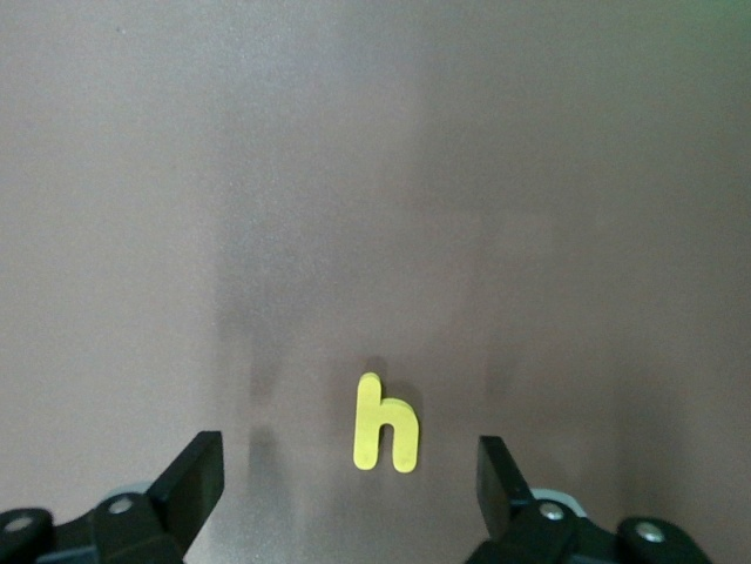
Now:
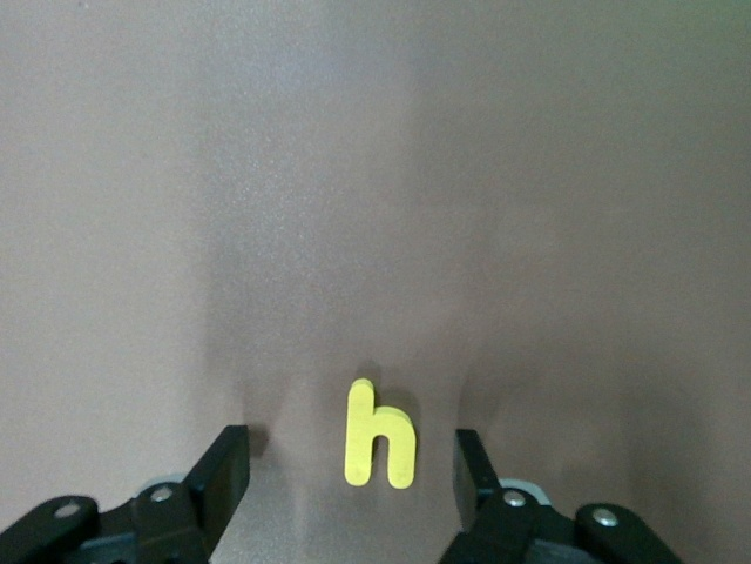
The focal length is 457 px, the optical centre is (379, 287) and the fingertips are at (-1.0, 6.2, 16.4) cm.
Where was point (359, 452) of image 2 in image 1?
[367, 439]
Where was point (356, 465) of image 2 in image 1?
[364, 451]
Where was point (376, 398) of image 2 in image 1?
[382, 390]
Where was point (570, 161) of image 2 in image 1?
[565, 174]
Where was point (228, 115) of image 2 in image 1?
[250, 131]
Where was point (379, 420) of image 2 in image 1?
[386, 410]
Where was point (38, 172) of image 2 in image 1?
[77, 182]
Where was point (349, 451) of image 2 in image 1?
[357, 438]
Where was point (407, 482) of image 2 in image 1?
[411, 467]
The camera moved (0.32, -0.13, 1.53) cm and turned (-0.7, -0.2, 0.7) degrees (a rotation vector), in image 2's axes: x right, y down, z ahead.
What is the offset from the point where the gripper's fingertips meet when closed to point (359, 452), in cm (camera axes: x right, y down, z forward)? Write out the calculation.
Same point in image 1: (367, 439)
Lens distortion: small
Without the rotation = (367, 439) rotated by (0.7, 0.2, -0.7) degrees = (370, 433)
Shift in y = 433 - 452 = -19 px
Pixels from centre = 433 - 287 = 146 px
Depth = (focal length * move down - pixels from centre * move ahead) / shift = (457 * (-0.13) - 146 * 1.53) / (-19) = (-59.41 - 223.38) / (-19) = -282.79 / (-19) = 14.9 cm
Right of the camera = (x - centre x) * depth / focal length = (359 - 379) * 14.9 / 457 = -0.7 cm
Down from the camera = (y - centre y) * depth / focal length = (452 - 287) * 14.9 / 457 = 5.4 cm
From the fingertips = (right, down, depth) - fingertips = (-0.7, 5.4, 14.9) - (-1.0, 6.2, 16.4) = (0.3, -0.8, -1.5) cm
Between the fingers? yes
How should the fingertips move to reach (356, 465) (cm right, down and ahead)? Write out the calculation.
Same point in image 1: (364, 451)
Lens distortion: small
Without the rotation = (364, 451) rotated by (0.7, 0.2, -0.7) degrees = (368, 445)
Shift in y = 445 - 465 = -20 px
Pixels from centre = 445 - 287 = 158 px
Depth = (focal length * move down - pixels from centre * move ahead) / shift = (457 * (-0.13) - 158 * 1.53) / (-20) = (-59.41 - 241.74) / (-20) = -301.15 / (-20) = 15.1 cm
Right of the camera = (x - centre x) * depth / focal length = (356 - 379) * 15.1 / 457 = -0.8 cm
Down from the camera = (y - centre y) * depth / focal length = (465 - 287) * 15.1 / 457 = 5.9 cm
From the fingertips = (right, down, depth) - fingertips = (-0.8, 5.9, 15.1) - (-1.0, 6.2, 16.4) = (0.2, -0.3, -1.3) cm
Between the fingers? yes
